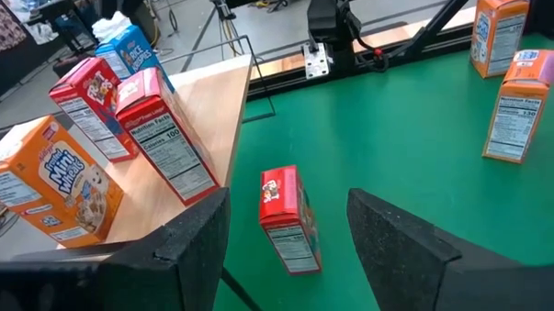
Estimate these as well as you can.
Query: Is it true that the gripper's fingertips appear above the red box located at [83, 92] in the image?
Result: no
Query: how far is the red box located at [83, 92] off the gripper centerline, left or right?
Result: 0.222 m left
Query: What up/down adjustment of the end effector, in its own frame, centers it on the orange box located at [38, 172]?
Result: 0.052 m down
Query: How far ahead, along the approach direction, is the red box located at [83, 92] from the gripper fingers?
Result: around 0.251 m
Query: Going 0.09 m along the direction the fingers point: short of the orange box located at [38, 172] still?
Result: yes
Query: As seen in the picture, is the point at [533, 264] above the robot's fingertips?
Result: no
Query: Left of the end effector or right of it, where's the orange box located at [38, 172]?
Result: left
